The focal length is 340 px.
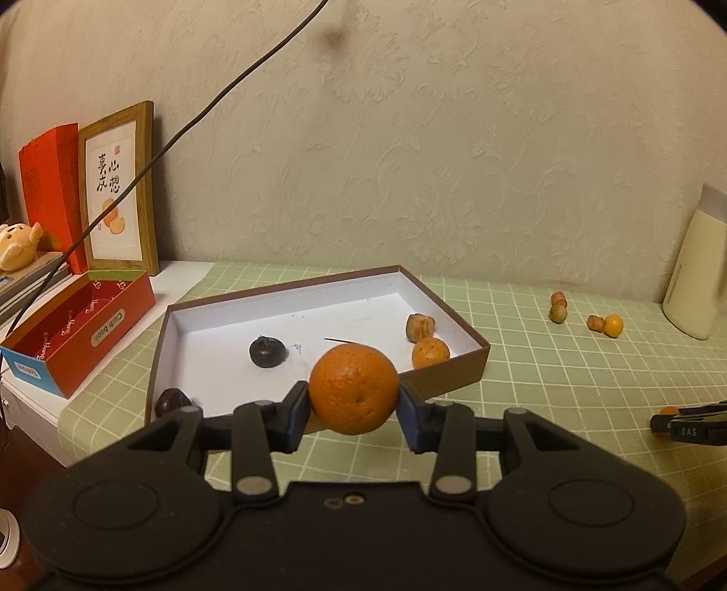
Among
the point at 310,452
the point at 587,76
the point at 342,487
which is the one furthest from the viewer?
the point at 587,76

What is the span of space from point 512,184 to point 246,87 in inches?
18.53

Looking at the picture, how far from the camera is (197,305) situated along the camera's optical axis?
0.408 meters

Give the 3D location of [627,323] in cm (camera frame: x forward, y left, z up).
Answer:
(42.6, -44.6, -2.4)

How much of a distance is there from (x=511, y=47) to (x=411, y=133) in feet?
0.741

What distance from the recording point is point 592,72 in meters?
0.342

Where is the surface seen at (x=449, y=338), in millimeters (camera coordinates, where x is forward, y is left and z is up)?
(390, -109, -35)

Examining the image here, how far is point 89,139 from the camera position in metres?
0.505

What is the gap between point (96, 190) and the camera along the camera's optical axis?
1.786 ft

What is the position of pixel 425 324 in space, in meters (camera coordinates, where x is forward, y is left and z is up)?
(0.384, -0.079, -0.019)

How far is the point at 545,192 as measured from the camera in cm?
47.0

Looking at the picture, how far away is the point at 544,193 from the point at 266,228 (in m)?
0.490

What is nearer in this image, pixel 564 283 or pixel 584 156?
pixel 584 156

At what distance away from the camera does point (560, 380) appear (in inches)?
13.13

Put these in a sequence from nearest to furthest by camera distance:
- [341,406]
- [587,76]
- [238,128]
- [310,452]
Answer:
1. [341,406]
2. [310,452]
3. [587,76]
4. [238,128]

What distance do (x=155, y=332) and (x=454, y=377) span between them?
39.5cm

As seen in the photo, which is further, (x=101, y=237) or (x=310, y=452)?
(x=101, y=237)

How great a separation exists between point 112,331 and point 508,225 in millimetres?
630

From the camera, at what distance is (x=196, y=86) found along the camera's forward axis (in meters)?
0.469

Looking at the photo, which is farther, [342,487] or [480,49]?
[480,49]

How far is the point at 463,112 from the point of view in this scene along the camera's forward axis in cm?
43.6

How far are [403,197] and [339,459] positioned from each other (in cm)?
41.3

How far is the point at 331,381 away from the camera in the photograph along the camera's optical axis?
13.4 cm
